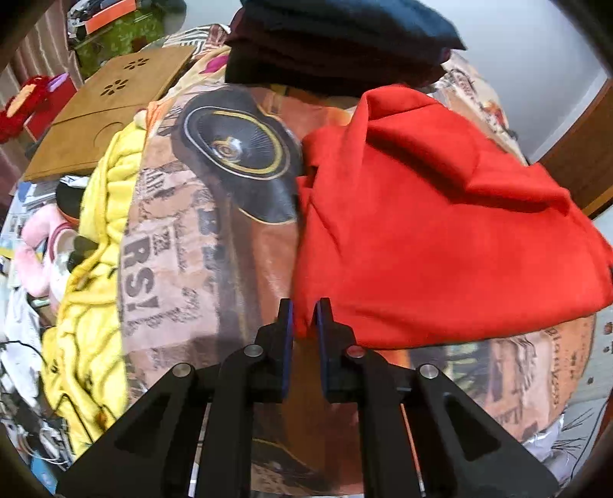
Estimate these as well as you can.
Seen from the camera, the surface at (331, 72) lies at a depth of 22.9 centimeters.
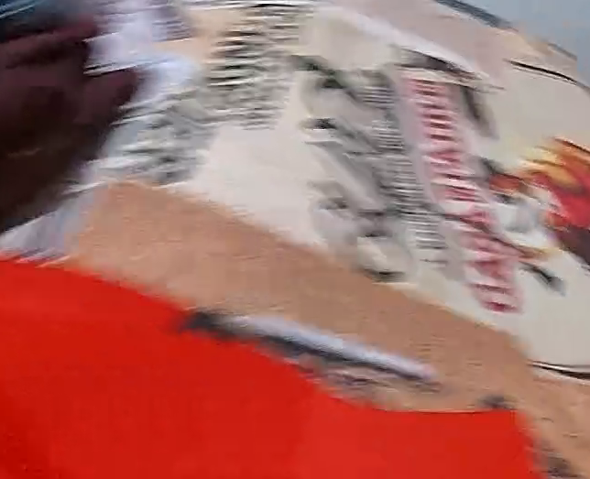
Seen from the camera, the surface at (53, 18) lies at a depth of 32.3 centimeters.
